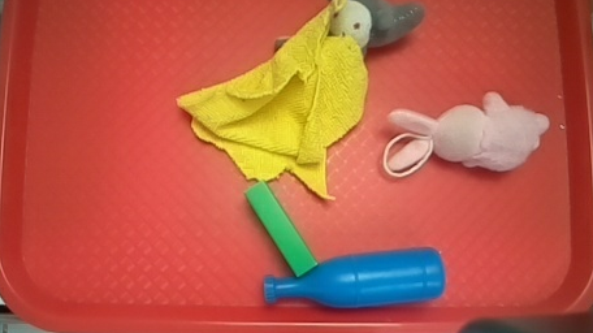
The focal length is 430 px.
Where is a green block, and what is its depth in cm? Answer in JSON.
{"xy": [280, 229], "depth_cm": 25.6}
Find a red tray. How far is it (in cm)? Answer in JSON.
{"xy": [31, 173], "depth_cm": 27.5}
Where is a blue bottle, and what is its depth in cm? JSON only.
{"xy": [355, 279], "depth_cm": 25.5}
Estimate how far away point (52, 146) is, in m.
0.28
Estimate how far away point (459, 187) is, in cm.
28.4
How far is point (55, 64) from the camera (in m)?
0.28
